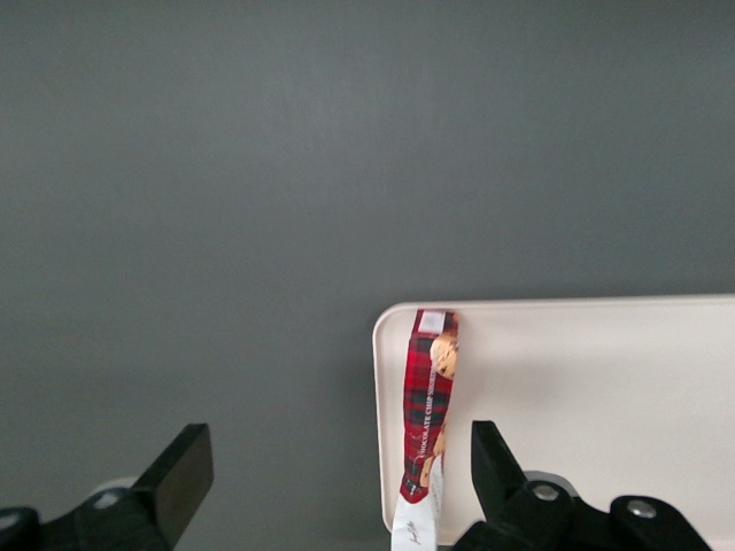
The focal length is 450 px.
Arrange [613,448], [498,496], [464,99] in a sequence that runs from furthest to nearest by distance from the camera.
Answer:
[613,448] → [464,99] → [498,496]

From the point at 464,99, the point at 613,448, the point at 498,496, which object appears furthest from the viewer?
the point at 613,448

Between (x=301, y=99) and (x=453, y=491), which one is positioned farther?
(x=453, y=491)

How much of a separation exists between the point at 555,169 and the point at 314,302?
0.843 ft

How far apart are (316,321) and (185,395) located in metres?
0.165

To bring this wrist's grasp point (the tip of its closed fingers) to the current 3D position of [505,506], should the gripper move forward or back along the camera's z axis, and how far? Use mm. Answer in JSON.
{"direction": "back", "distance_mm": 62}

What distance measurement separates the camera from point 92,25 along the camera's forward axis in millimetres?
408

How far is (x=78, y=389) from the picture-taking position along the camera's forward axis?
48.0cm

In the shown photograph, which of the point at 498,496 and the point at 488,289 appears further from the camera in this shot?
the point at 488,289

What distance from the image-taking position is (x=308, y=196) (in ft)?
1.375

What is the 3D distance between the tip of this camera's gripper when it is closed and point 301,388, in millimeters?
310

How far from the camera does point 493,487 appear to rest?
12.0 cm

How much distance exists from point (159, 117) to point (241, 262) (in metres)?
0.156

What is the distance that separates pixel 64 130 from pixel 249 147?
0.187m

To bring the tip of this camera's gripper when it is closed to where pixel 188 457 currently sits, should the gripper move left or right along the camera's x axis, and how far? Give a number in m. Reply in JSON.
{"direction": "left", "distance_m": 0.041}

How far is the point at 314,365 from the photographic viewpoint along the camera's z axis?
1.496 ft

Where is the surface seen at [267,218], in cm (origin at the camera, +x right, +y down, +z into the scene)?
(-9.9, -6.0, 42.5)

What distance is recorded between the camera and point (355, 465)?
0.475 meters

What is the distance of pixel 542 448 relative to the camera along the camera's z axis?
0.453 meters

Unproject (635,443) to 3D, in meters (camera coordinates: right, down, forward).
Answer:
(0.267, 0.164, 0.447)

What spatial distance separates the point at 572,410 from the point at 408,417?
18.0 cm

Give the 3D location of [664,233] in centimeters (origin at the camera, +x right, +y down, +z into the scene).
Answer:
(26.7, -4.4, 40.2)

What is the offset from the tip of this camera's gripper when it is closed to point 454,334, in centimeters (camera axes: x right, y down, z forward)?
(8.4, -0.7, 22.0)

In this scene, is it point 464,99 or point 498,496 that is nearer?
point 498,496

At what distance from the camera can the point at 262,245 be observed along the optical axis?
0.432m

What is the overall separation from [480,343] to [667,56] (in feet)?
0.963

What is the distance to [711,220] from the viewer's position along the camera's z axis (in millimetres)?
396
